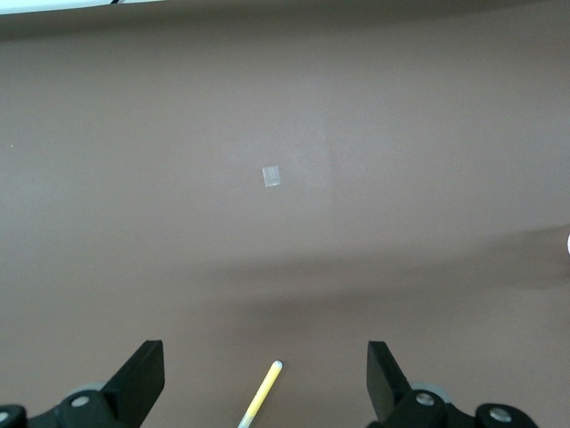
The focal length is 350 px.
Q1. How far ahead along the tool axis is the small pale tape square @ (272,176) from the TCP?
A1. 15.0 in

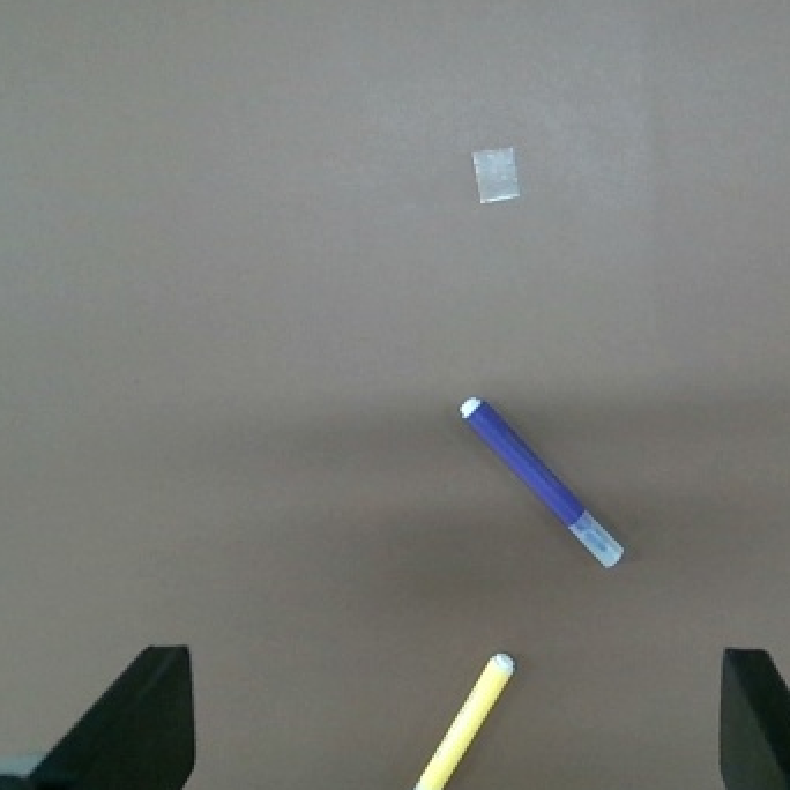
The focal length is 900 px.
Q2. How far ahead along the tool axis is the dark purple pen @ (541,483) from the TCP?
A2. 14.5 in

